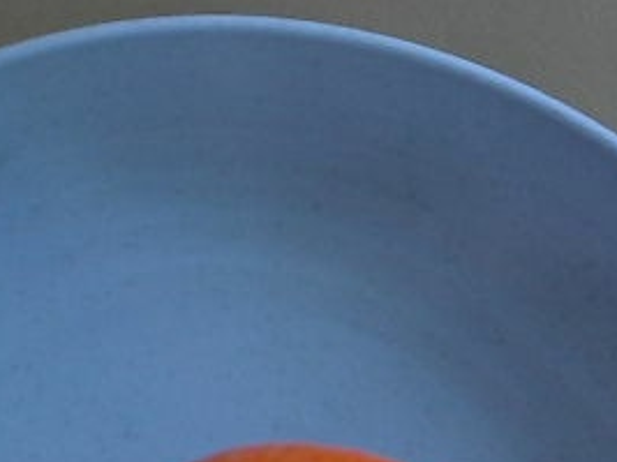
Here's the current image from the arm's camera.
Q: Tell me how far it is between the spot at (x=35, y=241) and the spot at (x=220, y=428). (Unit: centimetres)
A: 4.6 cm
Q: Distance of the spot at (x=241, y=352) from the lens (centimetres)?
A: 19.0 cm
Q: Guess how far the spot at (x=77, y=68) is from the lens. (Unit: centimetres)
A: 16.9 cm
